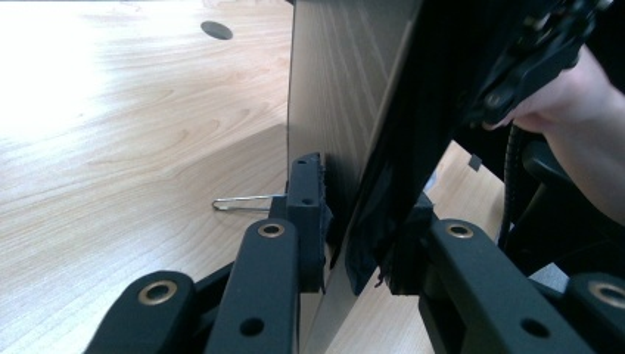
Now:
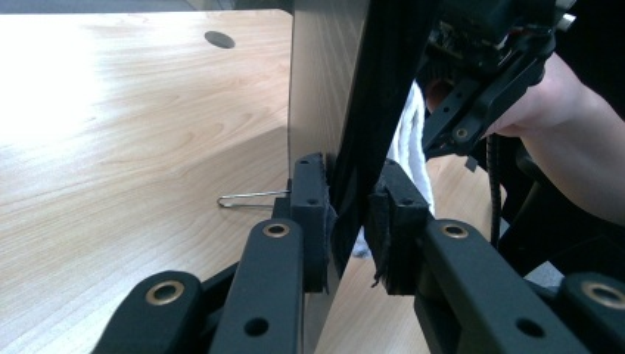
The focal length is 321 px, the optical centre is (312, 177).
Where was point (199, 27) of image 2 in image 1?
[196, 16]
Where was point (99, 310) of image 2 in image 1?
[84, 323]
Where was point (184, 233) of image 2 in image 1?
[177, 239]
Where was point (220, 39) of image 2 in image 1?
[217, 29]
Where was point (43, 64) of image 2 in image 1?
[28, 55]
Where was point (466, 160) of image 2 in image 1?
[469, 158]
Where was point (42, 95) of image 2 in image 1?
[26, 89]
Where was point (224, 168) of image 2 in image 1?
[220, 169]
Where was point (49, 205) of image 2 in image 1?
[32, 209]
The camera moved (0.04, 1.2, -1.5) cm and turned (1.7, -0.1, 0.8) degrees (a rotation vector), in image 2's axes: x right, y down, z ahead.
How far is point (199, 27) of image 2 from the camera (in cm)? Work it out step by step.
Same point in image 1: (196, 16)
Lens distortion: small
Without the rotation = (196, 16) rotated by (-1.7, 0.1, -0.8) degrees = (196, 29)
Parallax in x = 196 − 199 = -3 px, too small to triangulate
Estimated depth ≈ 52.0 cm
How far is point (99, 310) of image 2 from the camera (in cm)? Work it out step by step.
Same point in image 1: (84, 323)
Lens distortion: small
Without the rotation = (84, 323) rotated by (-1.7, 0.1, -0.8) degrees = (84, 338)
Parallax in y = 338 − 310 = 28 px
Pixels from centre = 338 − 177 = 161 px
Depth = (focal length × move down − pixels from centre × move ahead) ÷ parallax = (321 × 1.2 − 161 × (-1.5)) ÷ 28 = (385.2 − (-241.5)) ÷ 28 = 626.7 ÷ 28 = 22.4 cm
